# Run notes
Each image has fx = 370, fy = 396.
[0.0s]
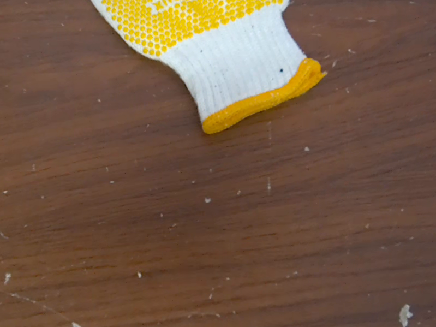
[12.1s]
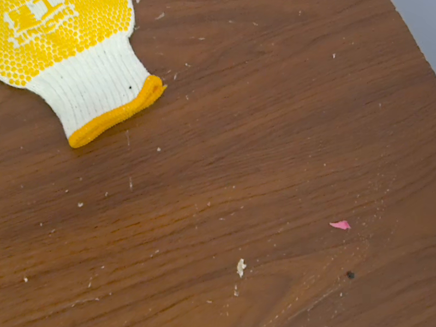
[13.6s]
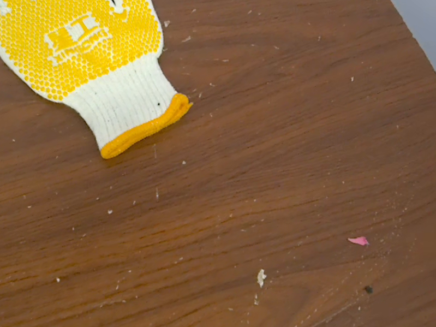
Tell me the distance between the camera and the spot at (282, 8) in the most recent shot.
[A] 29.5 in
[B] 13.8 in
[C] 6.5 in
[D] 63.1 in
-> B
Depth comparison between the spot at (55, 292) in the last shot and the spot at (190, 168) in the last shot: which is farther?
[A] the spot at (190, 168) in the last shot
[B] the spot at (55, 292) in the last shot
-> A
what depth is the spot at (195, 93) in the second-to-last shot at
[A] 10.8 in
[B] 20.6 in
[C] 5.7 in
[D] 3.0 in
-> A
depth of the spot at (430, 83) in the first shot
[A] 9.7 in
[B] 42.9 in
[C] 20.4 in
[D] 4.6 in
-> A
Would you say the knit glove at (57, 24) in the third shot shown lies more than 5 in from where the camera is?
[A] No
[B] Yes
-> B
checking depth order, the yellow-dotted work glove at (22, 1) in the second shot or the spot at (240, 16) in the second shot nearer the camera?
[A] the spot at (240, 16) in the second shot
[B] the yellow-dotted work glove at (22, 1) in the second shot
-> B
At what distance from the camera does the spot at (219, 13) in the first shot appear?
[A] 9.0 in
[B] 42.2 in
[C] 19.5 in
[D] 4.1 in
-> A
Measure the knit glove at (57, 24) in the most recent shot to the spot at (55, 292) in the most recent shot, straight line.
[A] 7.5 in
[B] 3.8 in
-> A
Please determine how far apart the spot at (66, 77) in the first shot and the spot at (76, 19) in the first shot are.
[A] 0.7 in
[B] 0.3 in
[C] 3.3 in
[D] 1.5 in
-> D
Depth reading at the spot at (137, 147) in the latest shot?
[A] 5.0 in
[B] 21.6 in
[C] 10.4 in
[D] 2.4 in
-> C
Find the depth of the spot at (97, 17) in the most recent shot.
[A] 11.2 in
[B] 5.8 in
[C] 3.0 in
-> A
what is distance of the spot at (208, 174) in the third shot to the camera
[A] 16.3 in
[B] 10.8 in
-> B
